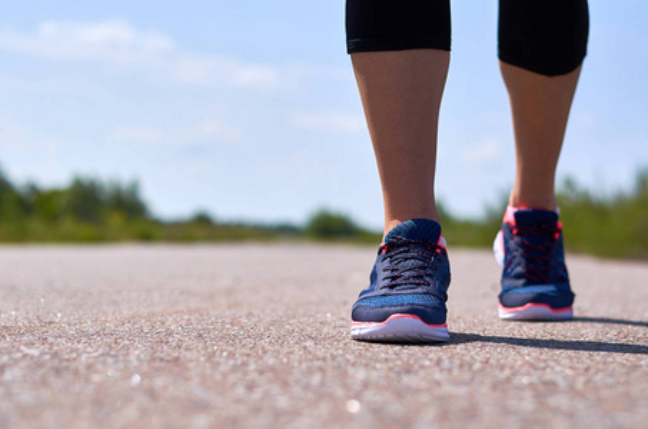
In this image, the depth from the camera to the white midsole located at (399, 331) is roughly 954 mm.
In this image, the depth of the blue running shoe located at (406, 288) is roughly 1012 mm.
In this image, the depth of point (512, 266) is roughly 1256 mm.
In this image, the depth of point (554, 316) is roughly 1211 mm.
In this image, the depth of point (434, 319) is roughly 966 mm.
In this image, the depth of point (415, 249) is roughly 1026 mm.
